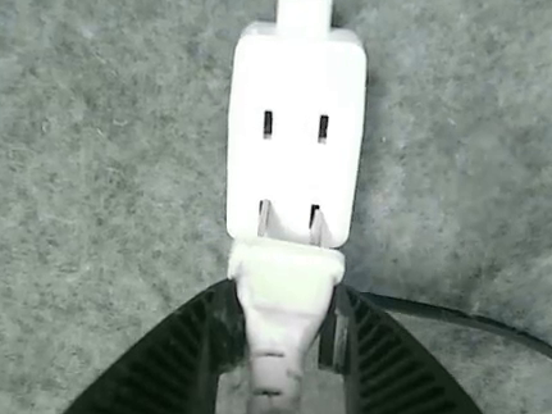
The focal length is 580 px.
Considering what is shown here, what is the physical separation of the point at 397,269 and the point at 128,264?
0.078 m

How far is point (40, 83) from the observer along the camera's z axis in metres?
0.149

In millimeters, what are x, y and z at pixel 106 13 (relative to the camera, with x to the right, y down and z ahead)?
(-39, -45, 140)

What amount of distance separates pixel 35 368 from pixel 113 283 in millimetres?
45

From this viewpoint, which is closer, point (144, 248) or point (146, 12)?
point (146, 12)

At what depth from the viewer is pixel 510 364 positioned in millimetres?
175

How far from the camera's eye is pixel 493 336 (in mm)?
171

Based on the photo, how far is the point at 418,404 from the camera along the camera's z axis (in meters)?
0.092

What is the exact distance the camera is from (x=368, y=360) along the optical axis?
0.342 feet

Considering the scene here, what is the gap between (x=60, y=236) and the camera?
6.66 inches

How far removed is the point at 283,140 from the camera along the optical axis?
0.124 metres

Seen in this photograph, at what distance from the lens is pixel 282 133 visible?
0.123 metres

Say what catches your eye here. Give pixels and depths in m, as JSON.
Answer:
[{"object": "white rectangular outlet block", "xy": [295, 135], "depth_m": 0.123}, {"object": "small white two-prong plug", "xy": [282, 277], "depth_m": 0.123}]

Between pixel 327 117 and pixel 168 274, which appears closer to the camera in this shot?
pixel 327 117

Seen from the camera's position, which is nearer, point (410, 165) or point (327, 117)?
point (327, 117)

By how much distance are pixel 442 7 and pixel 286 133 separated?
0.156 feet

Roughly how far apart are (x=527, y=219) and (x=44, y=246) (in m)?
0.135

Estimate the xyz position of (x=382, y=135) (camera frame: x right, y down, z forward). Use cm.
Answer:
(2.7, -1.8, 14.6)
